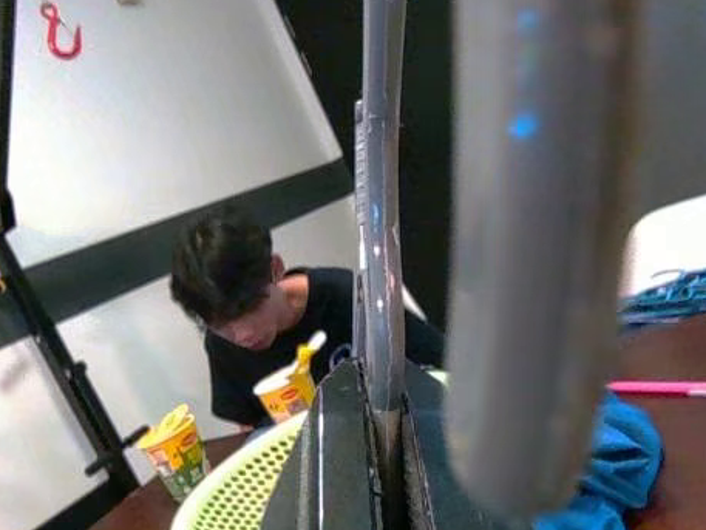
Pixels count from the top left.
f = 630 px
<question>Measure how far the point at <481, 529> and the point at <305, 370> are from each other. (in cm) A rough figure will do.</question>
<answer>82</answer>
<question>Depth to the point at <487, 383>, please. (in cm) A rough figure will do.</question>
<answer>7</answer>
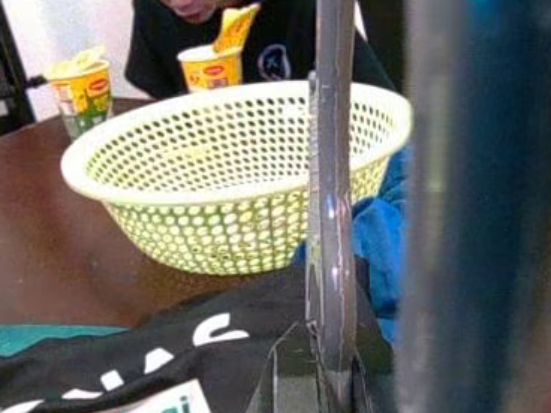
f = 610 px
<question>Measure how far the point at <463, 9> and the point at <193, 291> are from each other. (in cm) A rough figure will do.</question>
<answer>45</answer>
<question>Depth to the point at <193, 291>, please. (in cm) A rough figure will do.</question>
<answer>49</answer>
